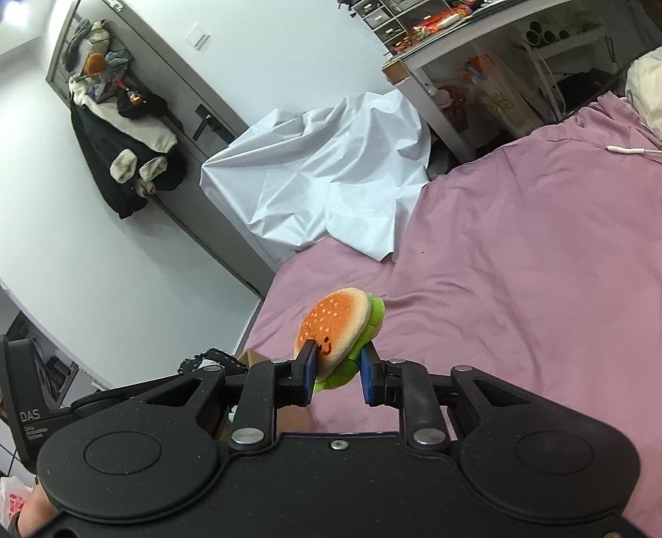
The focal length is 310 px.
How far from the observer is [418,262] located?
0.427 metres

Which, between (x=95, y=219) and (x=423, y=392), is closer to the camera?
(x=423, y=392)

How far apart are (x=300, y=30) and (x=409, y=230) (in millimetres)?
792

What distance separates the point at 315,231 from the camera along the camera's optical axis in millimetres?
713

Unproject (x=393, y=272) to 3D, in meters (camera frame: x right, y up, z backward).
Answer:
(0.080, 0.000, -0.457)

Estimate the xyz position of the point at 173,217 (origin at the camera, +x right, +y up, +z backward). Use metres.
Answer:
(-0.914, 0.303, -1.511)

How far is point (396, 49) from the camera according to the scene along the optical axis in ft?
2.002

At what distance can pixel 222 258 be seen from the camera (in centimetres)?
167.1

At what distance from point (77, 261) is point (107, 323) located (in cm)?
31.9

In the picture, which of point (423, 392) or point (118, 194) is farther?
point (118, 194)

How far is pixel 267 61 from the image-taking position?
85.6 centimetres

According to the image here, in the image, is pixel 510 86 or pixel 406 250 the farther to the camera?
pixel 510 86

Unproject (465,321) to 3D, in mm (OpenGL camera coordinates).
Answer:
(132, -51, -303)

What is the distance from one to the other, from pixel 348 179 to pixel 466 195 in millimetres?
349

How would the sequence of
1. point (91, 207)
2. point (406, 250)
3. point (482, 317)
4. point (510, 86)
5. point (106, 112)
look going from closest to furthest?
point (482, 317), point (406, 250), point (510, 86), point (106, 112), point (91, 207)

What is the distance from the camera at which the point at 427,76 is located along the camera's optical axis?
0.714 meters

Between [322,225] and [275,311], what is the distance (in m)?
0.223

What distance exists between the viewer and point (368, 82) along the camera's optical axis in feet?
2.769

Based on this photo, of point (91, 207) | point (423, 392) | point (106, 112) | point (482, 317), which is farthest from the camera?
point (91, 207)

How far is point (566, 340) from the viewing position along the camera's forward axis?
206 millimetres

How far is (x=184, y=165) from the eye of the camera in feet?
4.004

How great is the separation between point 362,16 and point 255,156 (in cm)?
49.5

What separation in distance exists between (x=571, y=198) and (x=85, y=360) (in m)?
1.609
